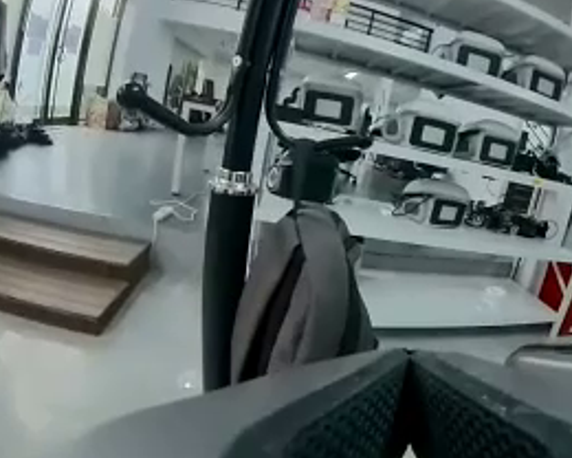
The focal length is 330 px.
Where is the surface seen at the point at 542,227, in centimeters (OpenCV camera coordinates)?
(162.9, 2.8, 171.7)

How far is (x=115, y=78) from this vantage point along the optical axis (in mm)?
5622

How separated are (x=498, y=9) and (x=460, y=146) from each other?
2.435 feet

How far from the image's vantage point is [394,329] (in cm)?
176.2

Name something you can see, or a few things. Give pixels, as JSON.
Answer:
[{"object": "backpack", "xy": [300, 296]}]

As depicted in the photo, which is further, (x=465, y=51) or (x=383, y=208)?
(x=383, y=208)

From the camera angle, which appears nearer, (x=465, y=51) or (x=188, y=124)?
(x=188, y=124)

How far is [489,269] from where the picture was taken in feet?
7.085

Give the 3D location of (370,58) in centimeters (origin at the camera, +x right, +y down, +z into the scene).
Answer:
(37.3, -83.0, 144.7)

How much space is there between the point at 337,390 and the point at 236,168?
0.983ft

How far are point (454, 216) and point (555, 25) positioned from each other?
1161mm

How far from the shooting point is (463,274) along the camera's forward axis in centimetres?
214.5

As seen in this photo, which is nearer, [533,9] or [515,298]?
[533,9]

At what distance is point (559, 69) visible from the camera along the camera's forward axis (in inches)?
48.31

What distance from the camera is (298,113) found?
144.3 cm

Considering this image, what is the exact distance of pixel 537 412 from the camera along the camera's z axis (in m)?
0.057

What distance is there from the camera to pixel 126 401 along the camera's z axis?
1.187m

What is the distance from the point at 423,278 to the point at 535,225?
82.8cm
